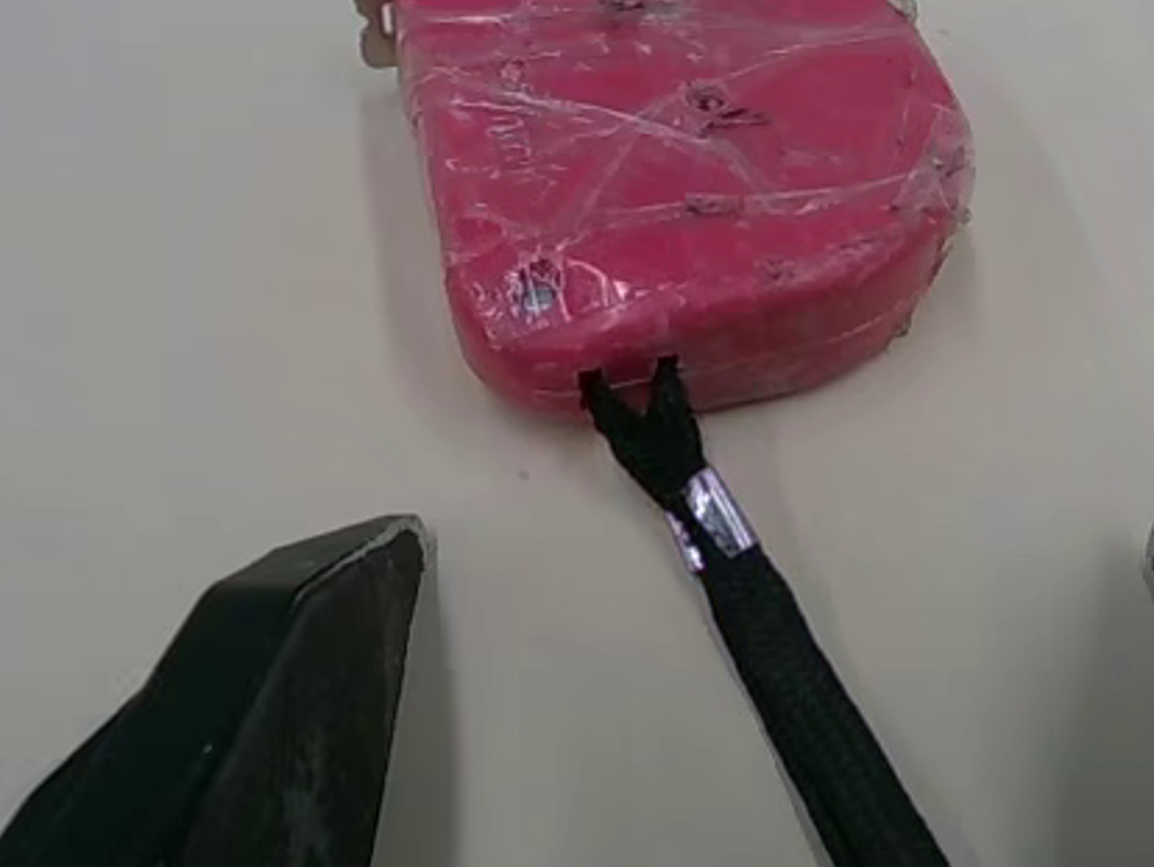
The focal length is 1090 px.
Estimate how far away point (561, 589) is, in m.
0.100
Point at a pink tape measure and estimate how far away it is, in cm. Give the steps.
Location: (670, 154)
Opposite edges: (430, 198), (966, 150)
Apparent size = sqrt((966 - 430)^2 + (198 - 150)^2) = 538 px
True size: about 5.3 cm
Depth = focal length * true size / apparent size = 1090 * 5.3 / 538 = 10.7 cm
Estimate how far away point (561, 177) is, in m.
0.104
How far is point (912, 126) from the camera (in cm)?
10.9
